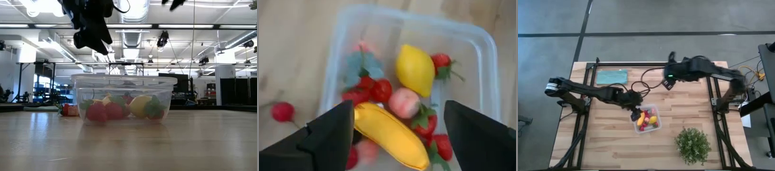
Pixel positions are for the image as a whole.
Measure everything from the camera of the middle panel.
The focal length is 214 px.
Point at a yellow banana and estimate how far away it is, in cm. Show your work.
Position in the image: (389, 135)
Edges: (382, 148), (402, 123)
Size in pixels = √((402 − 382)² + (148 − 123)²) = 32 px
Actual size ≈ 3.2 cm
Distance from the camera = focal length × actual size / size in pixels = 214 × 3.2 / 32 = 21.4 cm
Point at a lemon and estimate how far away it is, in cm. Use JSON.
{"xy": [415, 69], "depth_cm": 23.4}
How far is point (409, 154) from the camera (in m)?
0.214
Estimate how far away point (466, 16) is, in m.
0.314
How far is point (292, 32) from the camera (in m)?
0.253
